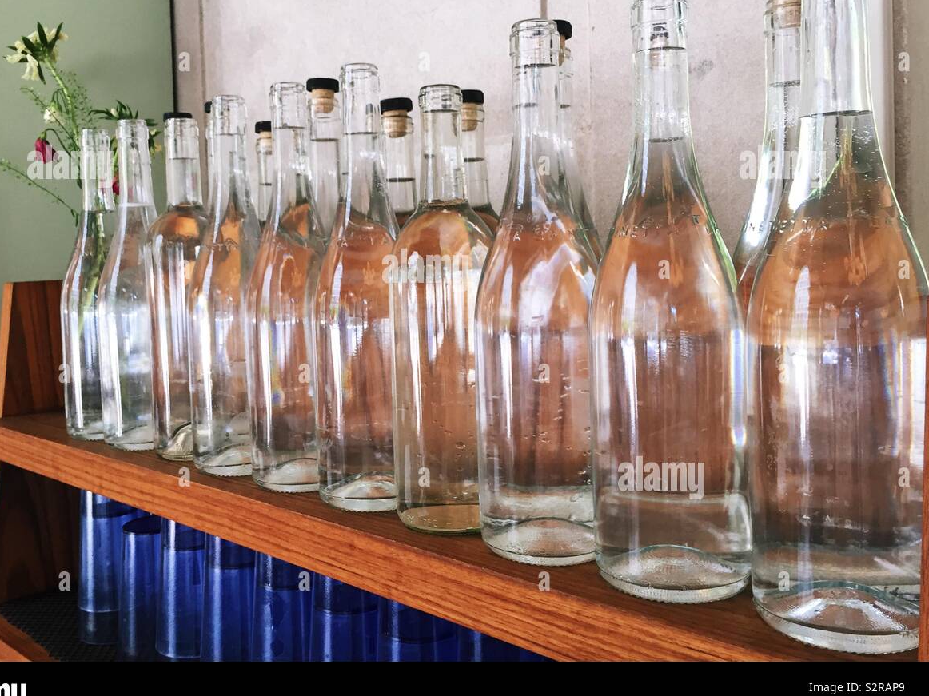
Depth check: which is nearer the camera, the lower shelf at (397,559) or the glass vase bottle at (841,357)?
glass vase bottle
farther from camera: the spot at pixel (504,313) or the flower arrangement?
flower arrangement
Quick check: how far is the blue tumbler at (100,565) from the glass vase bottle at (841,357) (inches)? Digits only.
23.8
Estimate depth: the blue tumbler at (100,565). (Unit: inches) Digits only.
37.9
distance from camera to the spot at pixel (23,21) (inches)? Digits only.
50.7
Tell me the distance between the lower shelf at (397,559) and the flower arrangement at (61,115). (Unit: inches) Digits only.
29.7
The spot at pixel (712,286) — depth (inches)? Digits only.
25.4
